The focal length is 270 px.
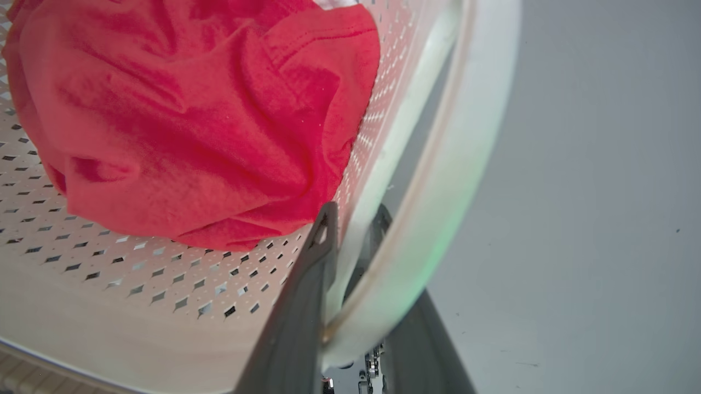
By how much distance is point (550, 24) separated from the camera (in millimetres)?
265
